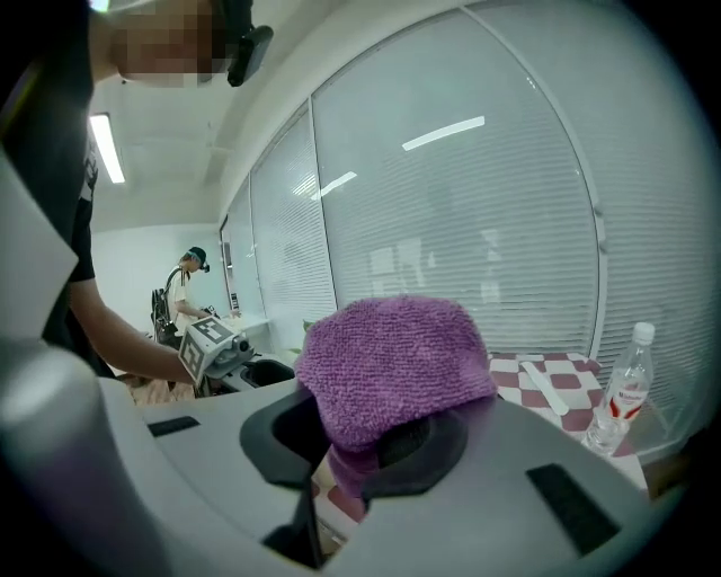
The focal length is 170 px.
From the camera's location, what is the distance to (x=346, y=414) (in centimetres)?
6.3

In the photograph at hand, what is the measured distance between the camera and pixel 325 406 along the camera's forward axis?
0.218 ft

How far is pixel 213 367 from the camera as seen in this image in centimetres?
18.0

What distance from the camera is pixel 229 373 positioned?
0.189 meters

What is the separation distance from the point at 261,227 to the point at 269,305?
73.7 centimetres

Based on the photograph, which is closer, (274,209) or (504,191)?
(504,191)

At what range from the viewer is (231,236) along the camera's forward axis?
2.111 m

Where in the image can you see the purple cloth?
(394, 361)

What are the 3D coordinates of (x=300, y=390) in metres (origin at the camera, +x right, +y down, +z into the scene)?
(-0.027, 0.049, 0.070)

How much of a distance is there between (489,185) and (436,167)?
0.198 meters

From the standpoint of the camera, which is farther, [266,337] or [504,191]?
[266,337]

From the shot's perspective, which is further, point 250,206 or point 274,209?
point 250,206

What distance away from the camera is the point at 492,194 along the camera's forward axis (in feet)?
1.401

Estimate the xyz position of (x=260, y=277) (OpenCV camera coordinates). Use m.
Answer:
(-0.960, -0.072, 1.536)

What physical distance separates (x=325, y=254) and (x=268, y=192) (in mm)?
925

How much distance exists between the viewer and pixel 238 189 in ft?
5.580

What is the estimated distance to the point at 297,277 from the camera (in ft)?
3.676

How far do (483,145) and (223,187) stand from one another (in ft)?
11.222
